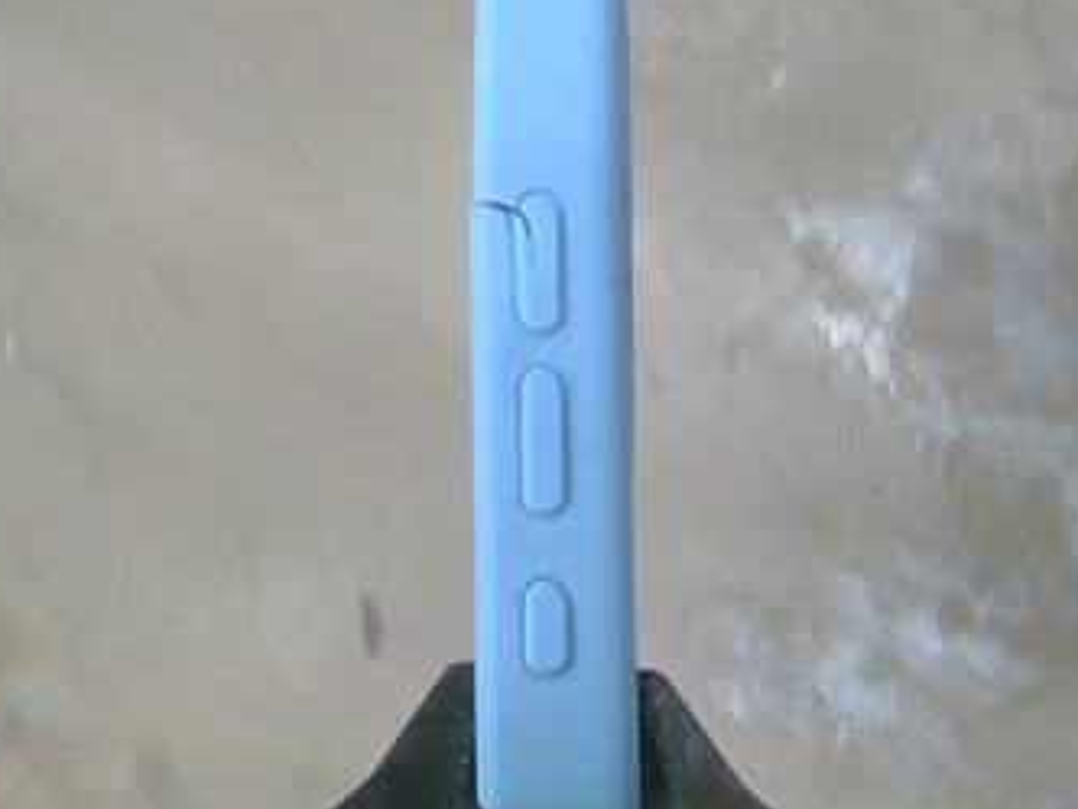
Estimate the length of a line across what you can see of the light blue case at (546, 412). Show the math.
Actual span ≈ 1.2 cm
Edges: (474, 413), (630, 411)
Apparent span = √((630 - 474)² + (413 - 411)²) = 156 px
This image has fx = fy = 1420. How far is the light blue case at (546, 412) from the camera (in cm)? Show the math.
Depth = focal length × actual span / apparent span = 1420 × 1.2 / 156 = 10.9 cm
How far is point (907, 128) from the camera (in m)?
0.28
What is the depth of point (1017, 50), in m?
0.28
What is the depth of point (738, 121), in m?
0.30
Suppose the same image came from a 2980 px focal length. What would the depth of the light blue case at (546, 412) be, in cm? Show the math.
Depth = focal length × actual span / apparent span = 2980 × 1.2 / 156 = 22.9 cm
